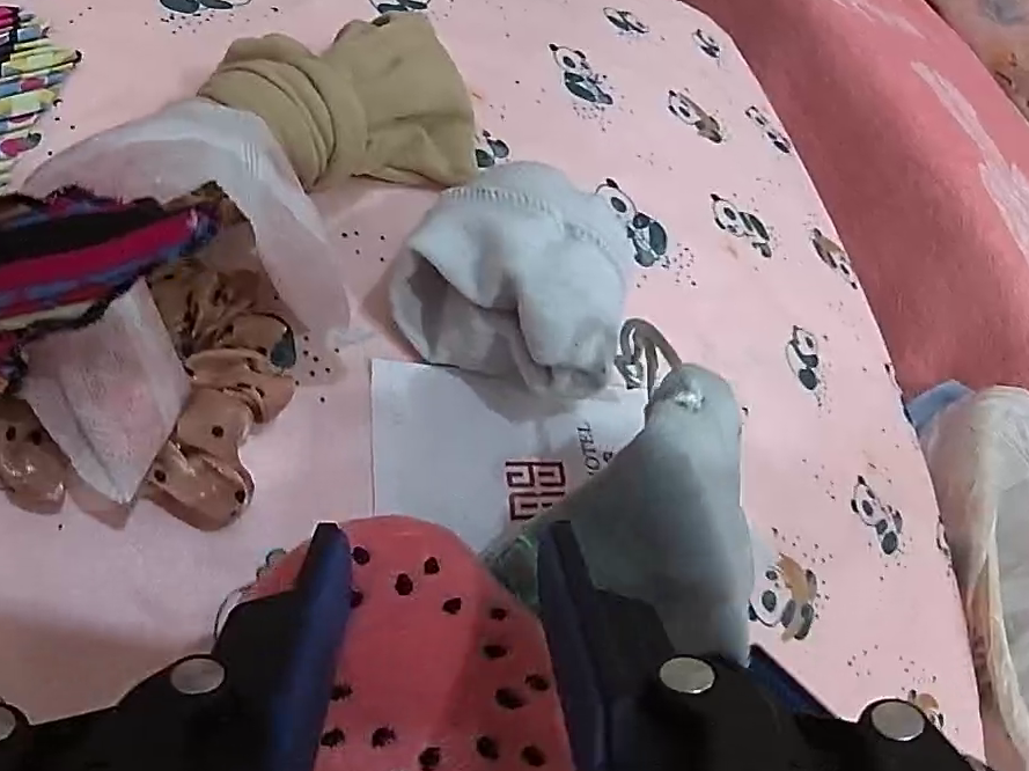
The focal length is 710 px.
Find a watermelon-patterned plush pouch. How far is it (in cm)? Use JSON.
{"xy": [442, 704], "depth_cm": 11.2}
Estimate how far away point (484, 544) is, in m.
0.168
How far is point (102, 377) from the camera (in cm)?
11.7
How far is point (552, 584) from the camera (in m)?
0.108
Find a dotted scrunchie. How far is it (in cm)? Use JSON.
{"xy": [211, 391], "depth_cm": 14.3}
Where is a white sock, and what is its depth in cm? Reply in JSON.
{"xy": [512, 287], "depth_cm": 15.9}
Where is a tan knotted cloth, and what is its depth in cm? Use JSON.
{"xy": [361, 114], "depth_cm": 16.6}
